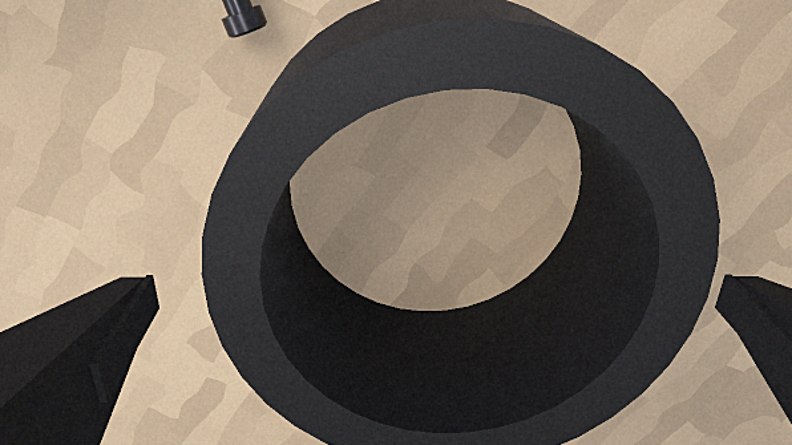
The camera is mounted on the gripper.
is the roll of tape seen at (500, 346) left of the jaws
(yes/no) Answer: No
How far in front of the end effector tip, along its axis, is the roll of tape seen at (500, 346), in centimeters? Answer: That'd be 4.0cm.
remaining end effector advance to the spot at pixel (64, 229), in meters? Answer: It's 0.061m.
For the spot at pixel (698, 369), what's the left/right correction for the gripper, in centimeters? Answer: 8.9cm to the right, roughly.
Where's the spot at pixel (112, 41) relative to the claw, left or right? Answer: Hmm, left.
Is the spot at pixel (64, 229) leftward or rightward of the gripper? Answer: Left, no doubt.
